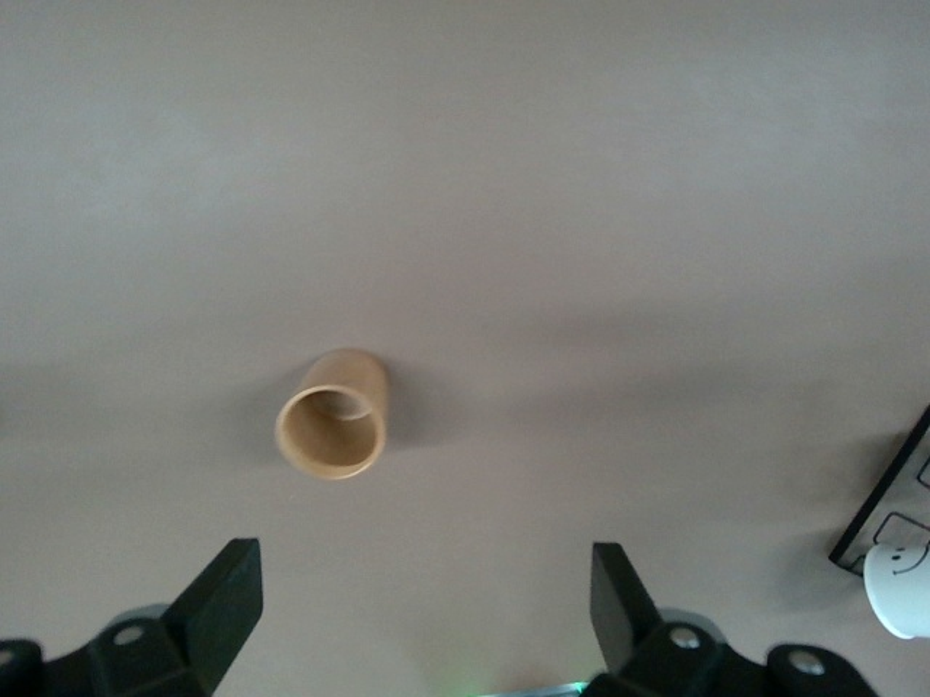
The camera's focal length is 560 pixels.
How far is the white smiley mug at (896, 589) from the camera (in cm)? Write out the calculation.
Physical span ≈ 8.7 cm
Edges: (896, 548), (896, 635)
Apparent span = 635 − 548 = 87 px
Distance from the camera = focal length × physical span / apparent span = 560 × 8.7 / 87 = 56.0 cm
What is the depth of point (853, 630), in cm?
70.8
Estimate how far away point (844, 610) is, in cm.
69.9
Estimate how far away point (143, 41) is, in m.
0.475
